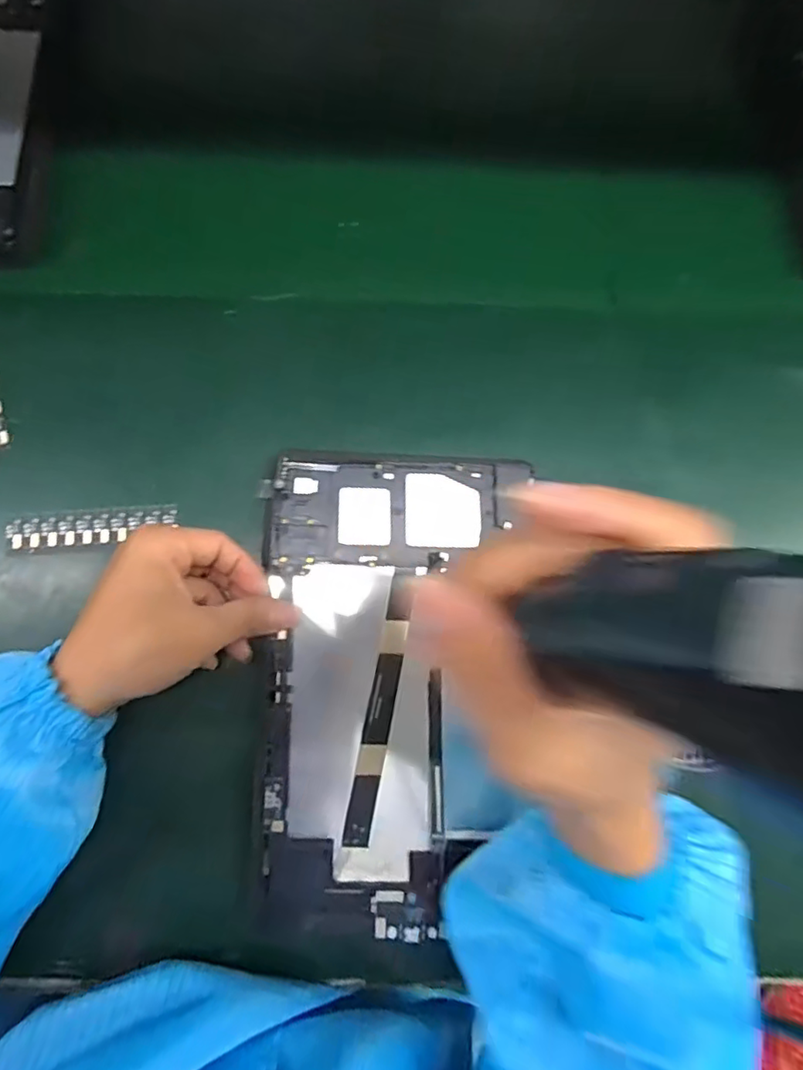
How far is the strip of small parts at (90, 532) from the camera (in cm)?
34.9
